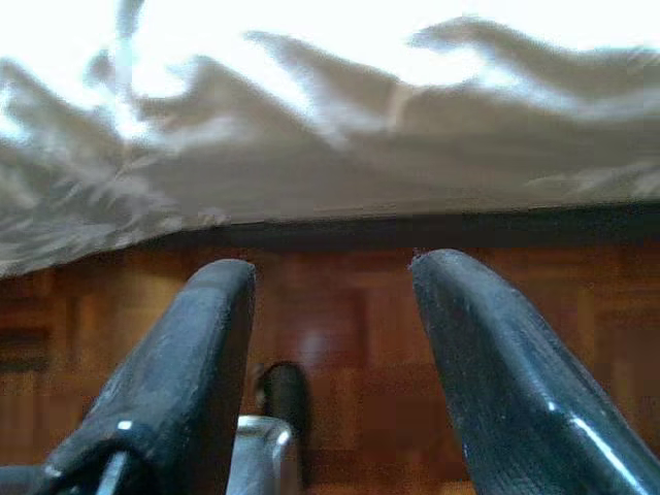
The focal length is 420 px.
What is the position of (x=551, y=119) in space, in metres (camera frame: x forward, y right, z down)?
(0.270, 0.142, -0.080)

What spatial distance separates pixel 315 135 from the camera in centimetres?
28.2

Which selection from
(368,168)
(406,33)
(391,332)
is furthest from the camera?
(391,332)

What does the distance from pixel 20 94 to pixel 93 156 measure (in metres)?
0.056

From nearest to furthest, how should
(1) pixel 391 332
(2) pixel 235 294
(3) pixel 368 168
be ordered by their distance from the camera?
(2) pixel 235 294 → (3) pixel 368 168 → (1) pixel 391 332

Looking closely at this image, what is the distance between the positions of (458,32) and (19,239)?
42.5 cm

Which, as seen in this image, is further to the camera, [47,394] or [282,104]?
[47,394]

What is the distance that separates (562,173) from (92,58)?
1.133 ft

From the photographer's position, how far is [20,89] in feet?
0.904

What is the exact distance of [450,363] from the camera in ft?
0.276

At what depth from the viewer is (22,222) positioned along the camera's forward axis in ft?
1.211

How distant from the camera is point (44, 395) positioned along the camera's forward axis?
0.745 metres

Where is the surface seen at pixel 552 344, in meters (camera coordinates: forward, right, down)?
(0.063, 0.033, 0.015)

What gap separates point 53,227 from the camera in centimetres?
38.8

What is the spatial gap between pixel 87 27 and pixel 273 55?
0.411 ft

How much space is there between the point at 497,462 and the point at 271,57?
259 millimetres

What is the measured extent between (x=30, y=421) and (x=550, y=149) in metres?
0.911

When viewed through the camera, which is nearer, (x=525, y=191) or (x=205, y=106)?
(x=205, y=106)

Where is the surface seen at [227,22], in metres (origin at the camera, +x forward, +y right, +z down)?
(0.264, -0.067, -0.140)

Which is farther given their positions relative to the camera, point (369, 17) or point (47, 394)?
point (47, 394)

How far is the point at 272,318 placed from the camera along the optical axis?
734 millimetres

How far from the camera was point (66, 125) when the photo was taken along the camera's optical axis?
0.935ft

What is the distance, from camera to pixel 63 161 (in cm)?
30.3
